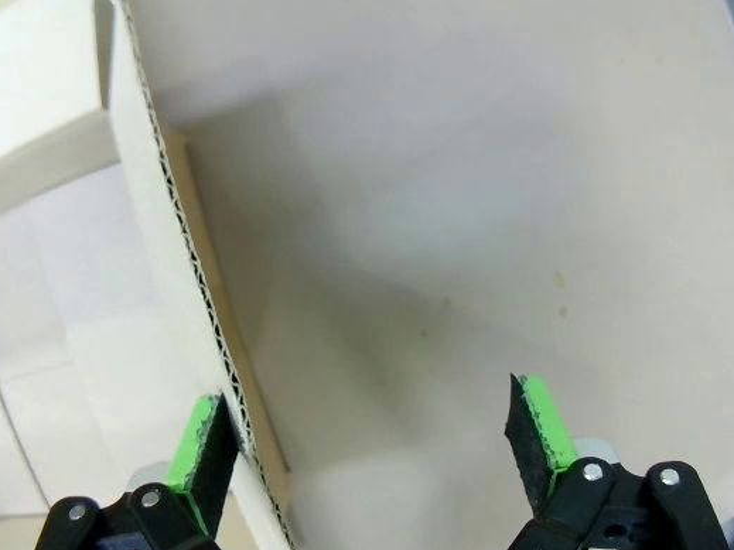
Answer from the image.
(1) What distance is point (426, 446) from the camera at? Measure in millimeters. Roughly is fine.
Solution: 347 millimetres
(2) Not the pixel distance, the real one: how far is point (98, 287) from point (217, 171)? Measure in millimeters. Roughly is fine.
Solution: 116 millimetres
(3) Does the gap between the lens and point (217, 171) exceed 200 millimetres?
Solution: Yes
